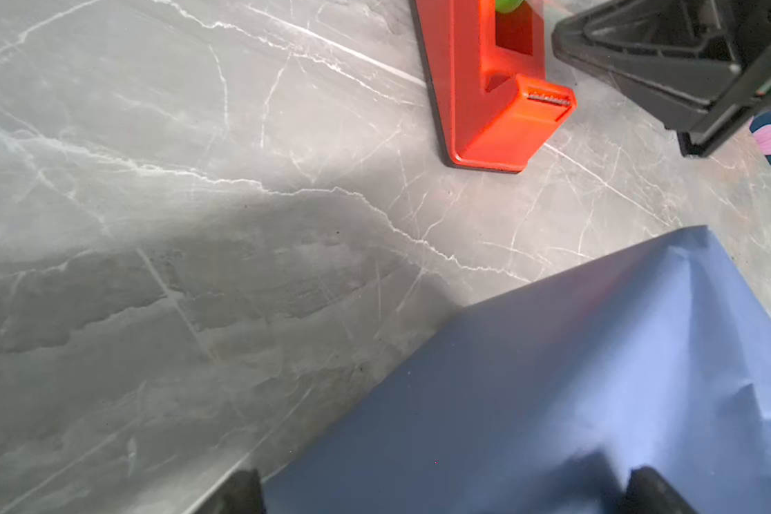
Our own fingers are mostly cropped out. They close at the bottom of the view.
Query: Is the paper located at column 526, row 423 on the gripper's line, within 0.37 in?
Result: No
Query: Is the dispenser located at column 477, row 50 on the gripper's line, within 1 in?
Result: No
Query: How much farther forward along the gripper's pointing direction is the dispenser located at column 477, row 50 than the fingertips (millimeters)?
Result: 218 mm
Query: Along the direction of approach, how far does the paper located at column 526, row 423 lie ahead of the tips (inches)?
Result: 0.3 in
